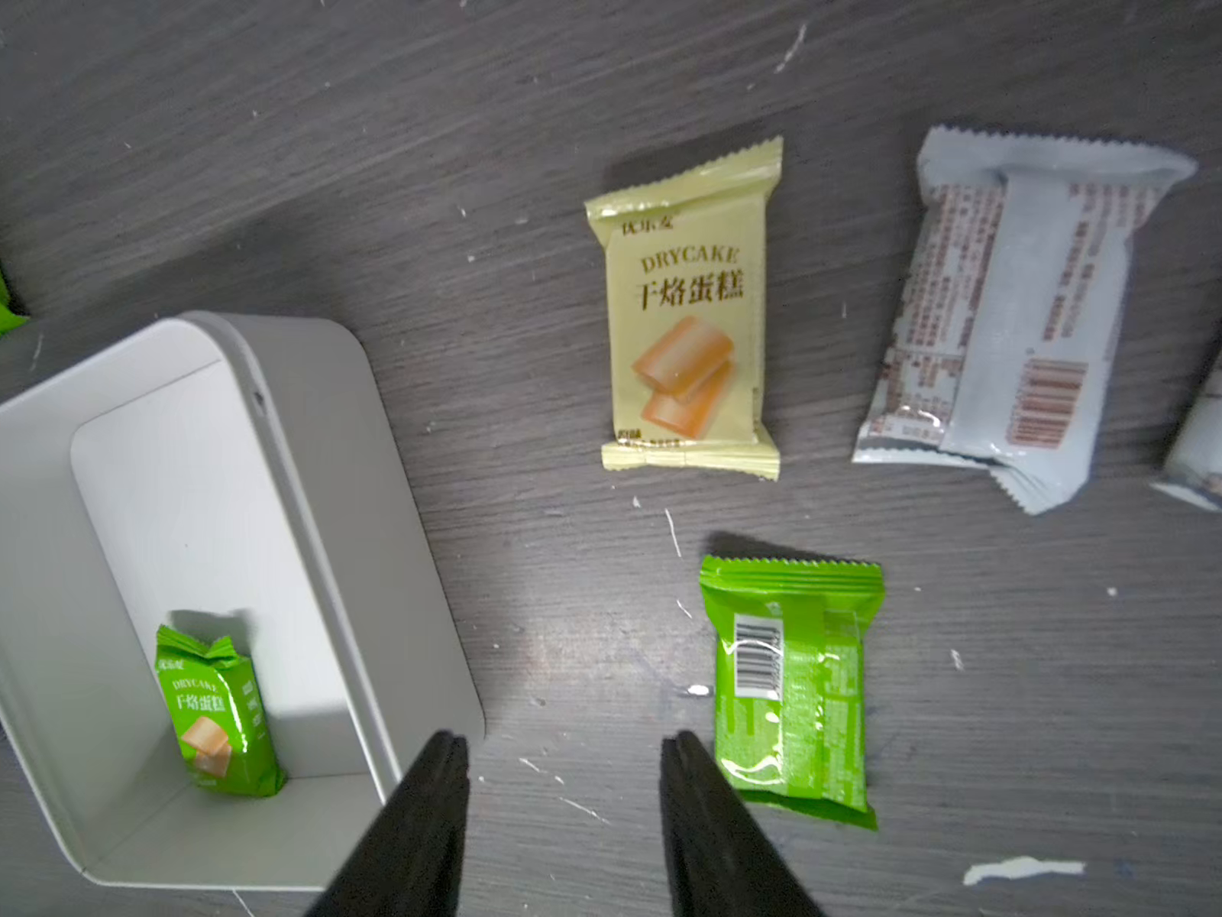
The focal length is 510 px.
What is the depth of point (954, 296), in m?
0.133
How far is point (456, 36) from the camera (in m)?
0.168
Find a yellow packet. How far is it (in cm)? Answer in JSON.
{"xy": [683, 231], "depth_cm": 14.7}
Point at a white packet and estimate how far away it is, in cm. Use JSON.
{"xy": [999, 358], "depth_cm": 13.2}
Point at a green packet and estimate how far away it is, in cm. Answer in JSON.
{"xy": [790, 613], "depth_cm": 16.4}
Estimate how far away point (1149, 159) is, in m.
0.122
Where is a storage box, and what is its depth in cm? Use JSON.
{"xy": [184, 485], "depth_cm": 23.1}
